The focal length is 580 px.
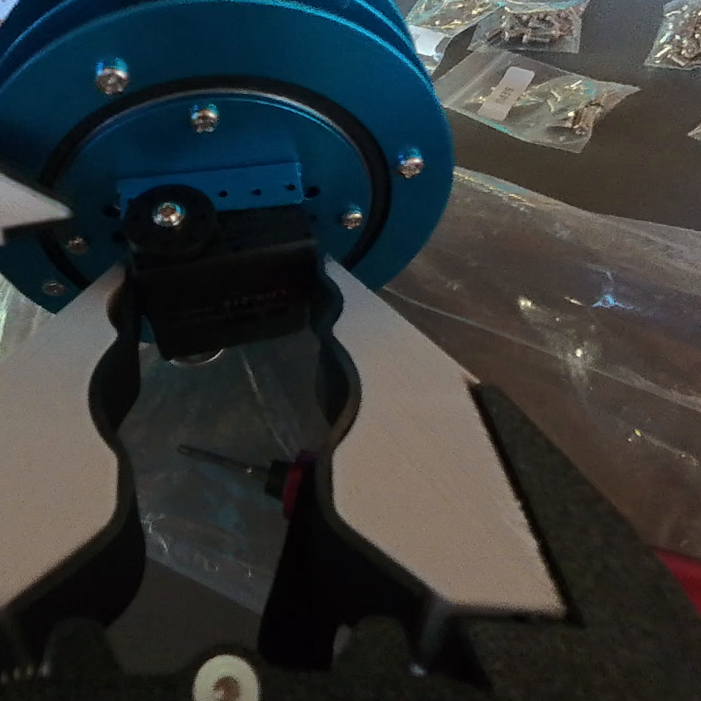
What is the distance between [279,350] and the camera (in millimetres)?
195

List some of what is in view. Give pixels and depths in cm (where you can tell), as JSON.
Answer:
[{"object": "black servo", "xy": [219, 288], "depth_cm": 12.4}, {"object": "clear plastic bag", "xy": [589, 340]}]

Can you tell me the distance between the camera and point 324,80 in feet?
0.365

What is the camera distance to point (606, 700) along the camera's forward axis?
2.45 inches

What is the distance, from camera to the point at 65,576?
0.061m

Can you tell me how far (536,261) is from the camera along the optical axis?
0.203m

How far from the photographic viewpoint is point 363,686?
5.5cm

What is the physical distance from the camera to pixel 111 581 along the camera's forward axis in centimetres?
6.9

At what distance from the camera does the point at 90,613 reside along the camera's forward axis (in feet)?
0.221
